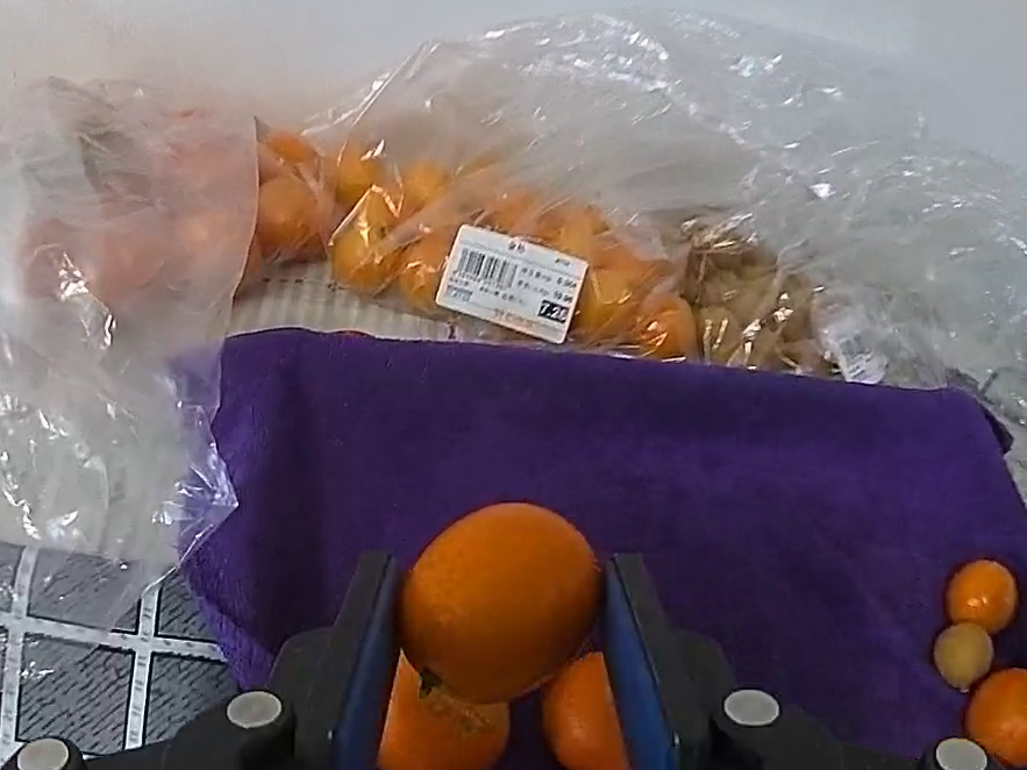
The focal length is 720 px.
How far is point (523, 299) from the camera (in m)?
0.30
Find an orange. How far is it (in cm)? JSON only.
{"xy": [500, 600], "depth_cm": 10.4}
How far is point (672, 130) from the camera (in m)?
0.30
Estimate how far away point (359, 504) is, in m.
0.23
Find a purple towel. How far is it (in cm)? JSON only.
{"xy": [804, 521], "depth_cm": 27.3}
